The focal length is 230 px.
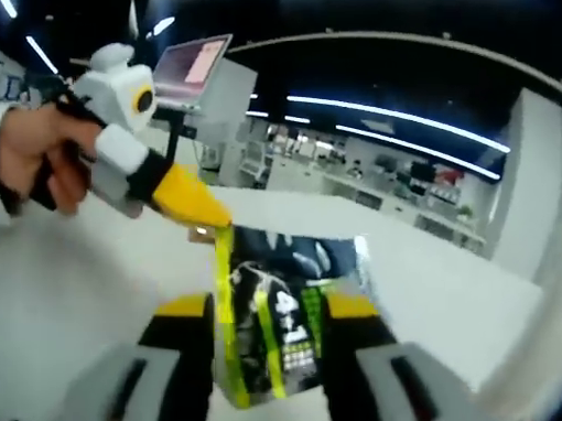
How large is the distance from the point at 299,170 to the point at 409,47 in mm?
2313

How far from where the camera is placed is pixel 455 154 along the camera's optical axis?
3.89m

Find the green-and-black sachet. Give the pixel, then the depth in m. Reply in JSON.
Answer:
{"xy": [279, 322], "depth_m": 0.129}

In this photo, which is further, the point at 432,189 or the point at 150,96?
the point at 432,189

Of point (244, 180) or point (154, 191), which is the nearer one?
point (154, 191)

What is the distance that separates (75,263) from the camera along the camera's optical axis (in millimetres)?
143

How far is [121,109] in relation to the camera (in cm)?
14.3

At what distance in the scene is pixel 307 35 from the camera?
103.88 inches

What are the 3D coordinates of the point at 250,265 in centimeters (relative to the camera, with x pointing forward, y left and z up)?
(14.2, 1.9, -3.4)

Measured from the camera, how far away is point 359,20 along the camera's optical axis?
1.95 metres

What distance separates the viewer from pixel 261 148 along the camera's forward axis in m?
3.33

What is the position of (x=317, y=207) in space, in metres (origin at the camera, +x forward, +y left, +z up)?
(0.685, -0.110, 0.008)

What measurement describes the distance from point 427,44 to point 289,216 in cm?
302.5

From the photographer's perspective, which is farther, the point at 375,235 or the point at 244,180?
the point at 244,180

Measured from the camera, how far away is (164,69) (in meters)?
0.61

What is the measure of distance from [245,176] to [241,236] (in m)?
3.45

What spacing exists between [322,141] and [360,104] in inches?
50.39

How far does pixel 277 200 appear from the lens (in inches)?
24.77
